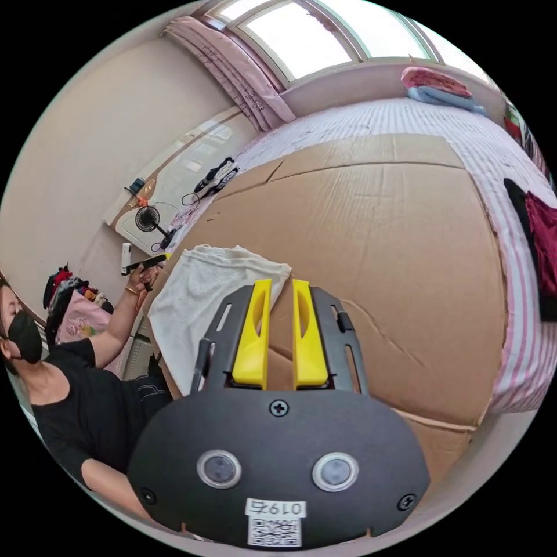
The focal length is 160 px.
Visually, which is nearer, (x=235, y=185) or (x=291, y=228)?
(x=291, y=228)

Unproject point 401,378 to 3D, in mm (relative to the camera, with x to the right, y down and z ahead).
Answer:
(162, 124, 163)

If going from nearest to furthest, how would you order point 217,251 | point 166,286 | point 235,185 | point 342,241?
point 342,241 < point 217,251 < point 166,286 < point 235,185

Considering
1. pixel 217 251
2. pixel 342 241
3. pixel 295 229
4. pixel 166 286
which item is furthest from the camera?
pixel 166 286

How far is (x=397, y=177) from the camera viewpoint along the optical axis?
12.12 inches

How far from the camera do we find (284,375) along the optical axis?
0.253 meters

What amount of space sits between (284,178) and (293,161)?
7.22 inches

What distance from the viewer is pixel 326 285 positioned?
291 millimetres

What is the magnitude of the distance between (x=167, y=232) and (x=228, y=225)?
1153 mm

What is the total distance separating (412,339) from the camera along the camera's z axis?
0.581 feet

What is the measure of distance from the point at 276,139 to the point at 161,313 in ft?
6.019

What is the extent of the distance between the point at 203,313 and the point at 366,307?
398 mm

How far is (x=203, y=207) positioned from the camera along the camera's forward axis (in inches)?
46.62

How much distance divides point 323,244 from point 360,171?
298 mm

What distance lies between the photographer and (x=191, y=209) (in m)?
1.367

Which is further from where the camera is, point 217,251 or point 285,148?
point 285,148

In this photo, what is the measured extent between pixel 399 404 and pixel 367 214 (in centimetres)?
35.3

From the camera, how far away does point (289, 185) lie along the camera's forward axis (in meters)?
0.551

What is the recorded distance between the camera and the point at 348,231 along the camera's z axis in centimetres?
31.9

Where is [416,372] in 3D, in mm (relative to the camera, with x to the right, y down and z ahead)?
(180, 117, 155)

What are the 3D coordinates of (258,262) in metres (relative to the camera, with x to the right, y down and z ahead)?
(-0.053, -0.053, 0.382)

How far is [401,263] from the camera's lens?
0.759 feet
